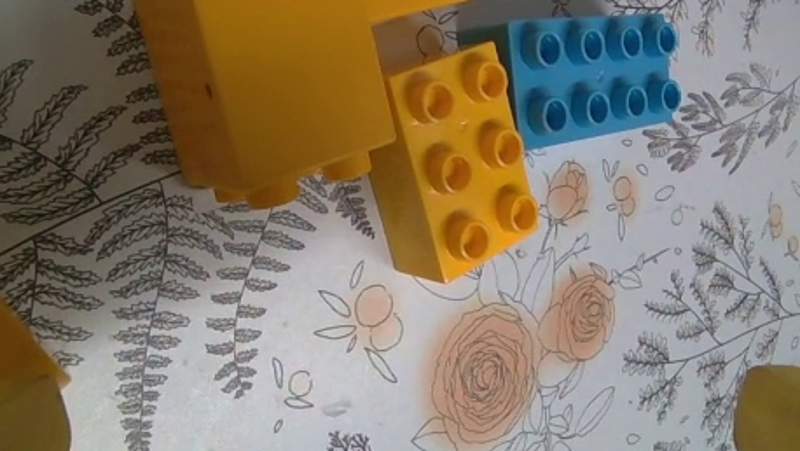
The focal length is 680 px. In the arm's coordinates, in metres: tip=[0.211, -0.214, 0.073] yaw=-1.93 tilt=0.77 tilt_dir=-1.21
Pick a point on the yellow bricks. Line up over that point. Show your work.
Yellow bricks: pixel (299, 46)
Where the gripper would land: (233, 322)
Error right in the image ≈ -0.002 m
Error up in the image ≈ 0.053 m
Image right, in the arm's axes = (cos(yaw), sin(yaw)) = (cos(-1.93), sin(-1.93)) = (-0.352, -0.936)
Image up, in the arm's axes = (-sin(yaw), cos(yaw)) = (0.936, -0.352)
Move = error right × image right + error up × image up = -0.002 × (-0.352, -0.936) + 0.053 × (0.936, -0.352) = (0.050, -0.017) m
Target = tip + move = (0.211, -0.214) + (0.050, -0.017) = (0.261, -0.231) m
Distance to move = √(0.050² + (-0.017)²) = 0.053 m
Lined up already (within 0.02 m)? 0.053 ≥ 0.02, so no
